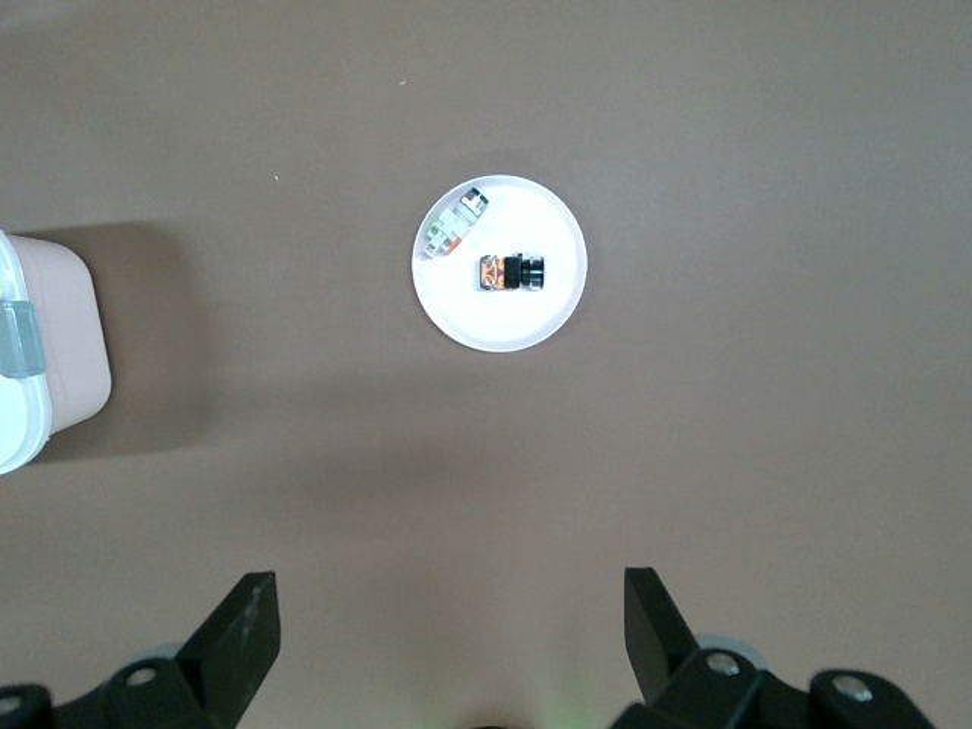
- Euclidean the pale pink plate at (x=501, y=322)–the white box at (x=47, y=350): 43.8 centimeters
- object width the pale pink plate at (x=501, y=322): 18.5 centimeters
- direct distance the small green-and-silver component at (x=456, y=225)–the orange switch at (x=511, y=274): 7.5 centimeters
- the small green-and-silver component at (x=456, y=225) z-depth: 59.8 centimeters
